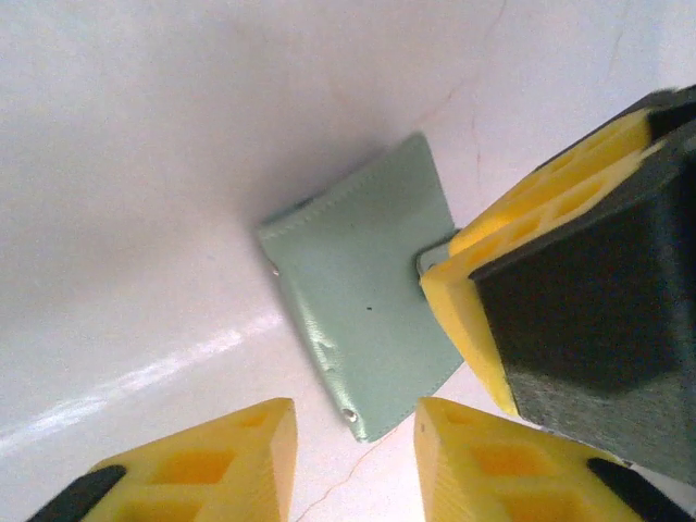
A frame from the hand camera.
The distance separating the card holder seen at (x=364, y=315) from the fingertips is 7.9cm.
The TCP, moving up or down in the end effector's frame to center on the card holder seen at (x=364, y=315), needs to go 2.2cm down.
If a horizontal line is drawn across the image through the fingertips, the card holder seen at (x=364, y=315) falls above it.
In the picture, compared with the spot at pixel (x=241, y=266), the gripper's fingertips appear lower.
